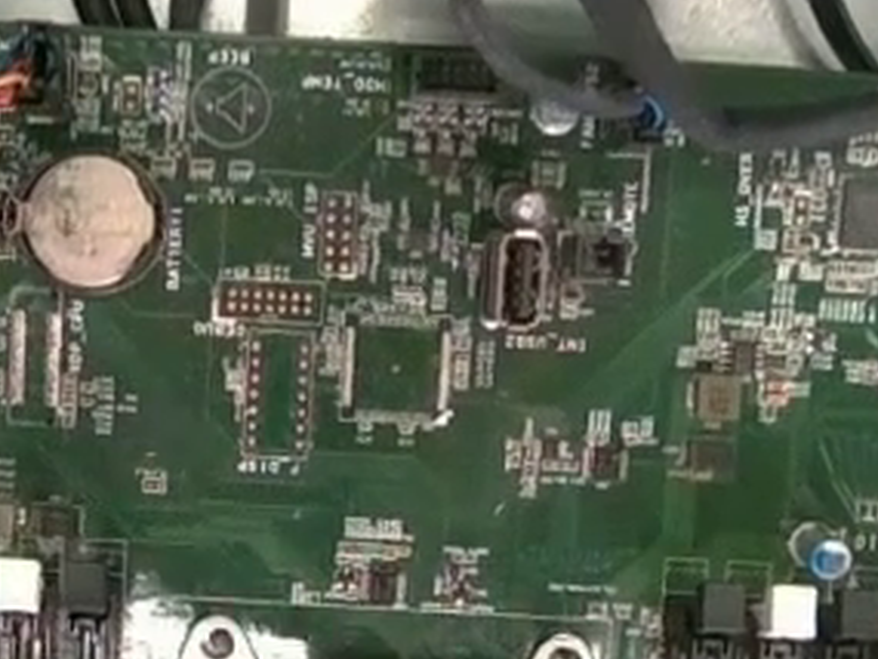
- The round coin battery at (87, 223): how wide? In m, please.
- 0.021 meters
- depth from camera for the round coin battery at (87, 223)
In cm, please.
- 18.9 centimeters
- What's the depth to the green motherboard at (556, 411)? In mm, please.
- 198 millimeters
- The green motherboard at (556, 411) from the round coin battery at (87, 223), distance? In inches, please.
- 3.2 inches
